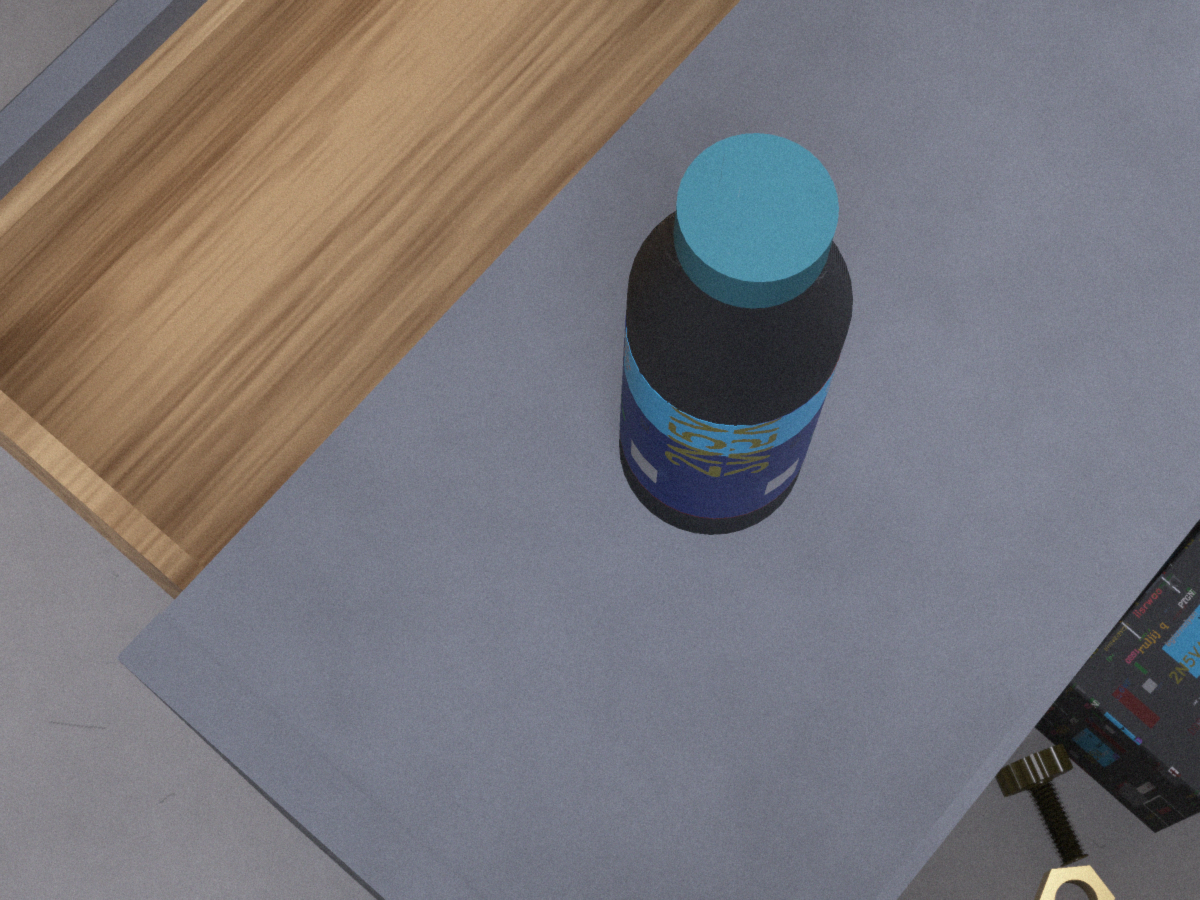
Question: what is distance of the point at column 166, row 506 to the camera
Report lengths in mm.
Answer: About 609 millimeters from the camera.

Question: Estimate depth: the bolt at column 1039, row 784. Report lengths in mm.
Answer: 781 millimeters, roughly.

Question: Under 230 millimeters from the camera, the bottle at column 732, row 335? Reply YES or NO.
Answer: NO.

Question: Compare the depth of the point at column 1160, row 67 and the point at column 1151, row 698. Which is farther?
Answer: The point at column 1151, row 698, by depth.

